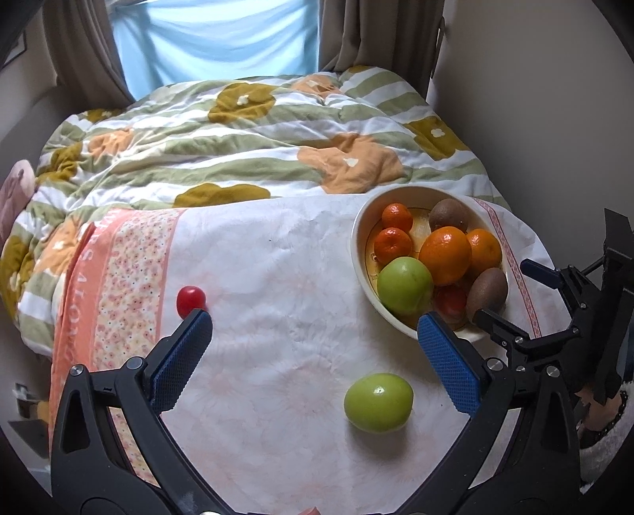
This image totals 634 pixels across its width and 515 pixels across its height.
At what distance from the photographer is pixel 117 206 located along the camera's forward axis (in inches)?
21.09

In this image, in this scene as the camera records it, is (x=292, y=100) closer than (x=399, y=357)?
No

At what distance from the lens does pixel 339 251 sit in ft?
0.878

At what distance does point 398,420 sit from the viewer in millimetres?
139

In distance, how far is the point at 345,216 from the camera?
0.969 ft

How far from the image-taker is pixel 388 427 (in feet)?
0.453

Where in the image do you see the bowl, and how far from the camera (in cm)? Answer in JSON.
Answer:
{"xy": [359, 246], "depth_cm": 24.2}

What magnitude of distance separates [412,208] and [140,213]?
0.401m

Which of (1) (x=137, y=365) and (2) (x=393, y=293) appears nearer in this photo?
(1) (x=137, y=365)

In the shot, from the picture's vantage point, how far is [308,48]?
101.5 centimetres

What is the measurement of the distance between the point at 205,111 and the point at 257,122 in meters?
0.250

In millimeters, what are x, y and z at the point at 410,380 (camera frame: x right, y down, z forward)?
(90, 131, 192)

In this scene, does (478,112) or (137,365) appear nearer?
(137,365)

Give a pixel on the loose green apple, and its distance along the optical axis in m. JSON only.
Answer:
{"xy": [379, 402], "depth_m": 0.145}

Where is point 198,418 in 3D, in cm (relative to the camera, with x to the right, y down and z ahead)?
(-10.8, 16.3, 16.2)

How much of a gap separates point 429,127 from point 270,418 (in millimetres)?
903

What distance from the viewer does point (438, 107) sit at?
1031 mm

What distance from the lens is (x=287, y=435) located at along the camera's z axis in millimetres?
162

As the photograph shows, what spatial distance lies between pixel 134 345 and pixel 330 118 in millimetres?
736
